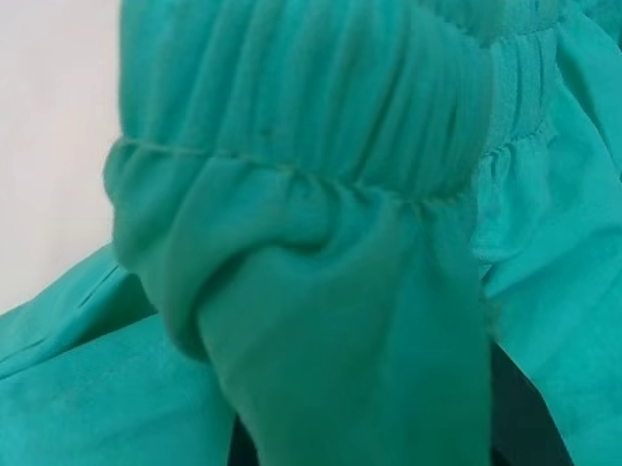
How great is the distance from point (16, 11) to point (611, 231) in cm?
30.1

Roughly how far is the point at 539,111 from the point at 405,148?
0.172ft

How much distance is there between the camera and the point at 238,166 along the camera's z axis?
61 millimetres

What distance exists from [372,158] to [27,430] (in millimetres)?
104

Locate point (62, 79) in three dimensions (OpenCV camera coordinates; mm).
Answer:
(-113, -70, 254)

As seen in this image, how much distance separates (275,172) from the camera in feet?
0.20

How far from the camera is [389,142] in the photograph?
0.203ft

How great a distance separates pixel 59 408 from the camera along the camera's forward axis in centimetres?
12.0

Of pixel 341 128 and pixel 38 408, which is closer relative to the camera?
pixel 341 128

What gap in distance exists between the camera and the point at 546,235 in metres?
0.10

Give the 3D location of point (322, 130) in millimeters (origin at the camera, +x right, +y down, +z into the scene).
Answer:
(1, -11, 60)

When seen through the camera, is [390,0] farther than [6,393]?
No

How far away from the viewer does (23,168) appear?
0.23 metres

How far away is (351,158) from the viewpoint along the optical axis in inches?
2.44

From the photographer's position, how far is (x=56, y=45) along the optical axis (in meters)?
0.27

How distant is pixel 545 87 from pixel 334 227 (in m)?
0.06

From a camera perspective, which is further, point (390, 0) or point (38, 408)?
point (38, 408)

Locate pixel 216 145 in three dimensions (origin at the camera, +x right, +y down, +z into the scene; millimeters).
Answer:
(-10, -9, 60)

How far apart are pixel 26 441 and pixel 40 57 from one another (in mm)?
205

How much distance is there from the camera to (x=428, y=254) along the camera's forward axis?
63 millimetres

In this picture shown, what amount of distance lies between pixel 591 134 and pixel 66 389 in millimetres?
120
